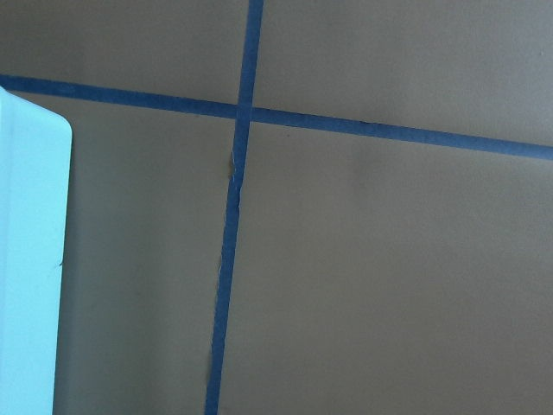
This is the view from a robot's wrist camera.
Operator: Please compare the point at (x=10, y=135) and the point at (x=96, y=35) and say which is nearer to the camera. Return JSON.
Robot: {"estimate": "point at (x=10, y=135)"}
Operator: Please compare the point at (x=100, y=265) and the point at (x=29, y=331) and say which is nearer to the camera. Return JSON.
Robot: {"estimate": "point at (x=29, y=331)"}
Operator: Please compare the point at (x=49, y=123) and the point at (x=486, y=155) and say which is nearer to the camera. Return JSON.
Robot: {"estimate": "point at (x=49, y=123)"}
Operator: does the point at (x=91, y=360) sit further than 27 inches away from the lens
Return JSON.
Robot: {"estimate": false}
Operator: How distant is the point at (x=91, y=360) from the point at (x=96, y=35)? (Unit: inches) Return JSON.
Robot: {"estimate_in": 9.1}
